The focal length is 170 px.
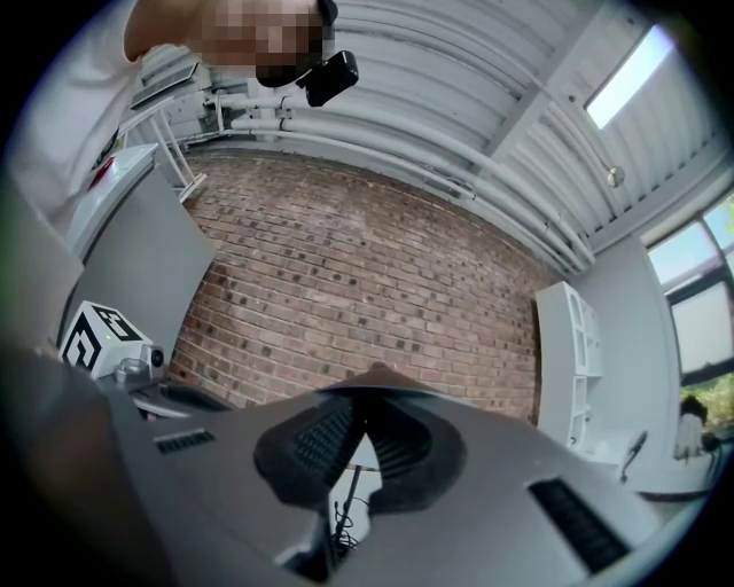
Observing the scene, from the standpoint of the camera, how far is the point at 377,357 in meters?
0.74

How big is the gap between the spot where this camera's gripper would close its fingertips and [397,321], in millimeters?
733

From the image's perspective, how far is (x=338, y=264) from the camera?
0.85 m

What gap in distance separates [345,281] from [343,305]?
12.1 cm

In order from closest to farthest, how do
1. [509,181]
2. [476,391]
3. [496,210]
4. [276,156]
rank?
[476,391]
[509,181]
[276,156]
[496,210]

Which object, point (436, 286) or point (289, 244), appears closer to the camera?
point (289, 244)

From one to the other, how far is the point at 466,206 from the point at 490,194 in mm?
262

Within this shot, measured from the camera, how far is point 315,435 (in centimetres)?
5.9

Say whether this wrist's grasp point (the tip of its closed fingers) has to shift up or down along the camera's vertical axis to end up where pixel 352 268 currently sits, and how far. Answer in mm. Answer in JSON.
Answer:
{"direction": "up", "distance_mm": 174}

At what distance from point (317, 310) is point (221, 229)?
0.74 meters

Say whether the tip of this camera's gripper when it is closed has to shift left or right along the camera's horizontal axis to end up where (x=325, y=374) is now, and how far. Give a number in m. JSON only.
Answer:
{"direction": "left", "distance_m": 0.173}

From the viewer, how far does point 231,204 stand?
844 millimetres

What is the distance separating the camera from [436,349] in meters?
0.82

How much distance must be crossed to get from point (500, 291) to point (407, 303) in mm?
786

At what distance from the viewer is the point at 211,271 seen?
2.263 ft

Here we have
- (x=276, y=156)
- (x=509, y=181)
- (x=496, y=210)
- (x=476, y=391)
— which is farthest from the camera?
(x=496, y=210)

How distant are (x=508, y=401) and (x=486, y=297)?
69.3 centimetres

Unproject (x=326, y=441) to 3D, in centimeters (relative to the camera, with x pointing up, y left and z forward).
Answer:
(-7.0, 2.0, 6.5)

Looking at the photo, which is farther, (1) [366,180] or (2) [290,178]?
(1) [366,180]

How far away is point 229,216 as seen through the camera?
81.5 centimetres

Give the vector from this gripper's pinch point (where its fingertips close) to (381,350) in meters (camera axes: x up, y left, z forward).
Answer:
(-0.205, -0.063, 0.648)

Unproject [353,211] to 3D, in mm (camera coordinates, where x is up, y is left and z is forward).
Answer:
(500, 92, 1002)

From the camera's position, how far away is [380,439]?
0.08 m

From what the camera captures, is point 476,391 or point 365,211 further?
point 365,211

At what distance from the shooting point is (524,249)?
4.656 ft

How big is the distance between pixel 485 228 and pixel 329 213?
1.32 meters

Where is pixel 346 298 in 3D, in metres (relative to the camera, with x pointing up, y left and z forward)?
(-0.027, 0.102, 0.801)
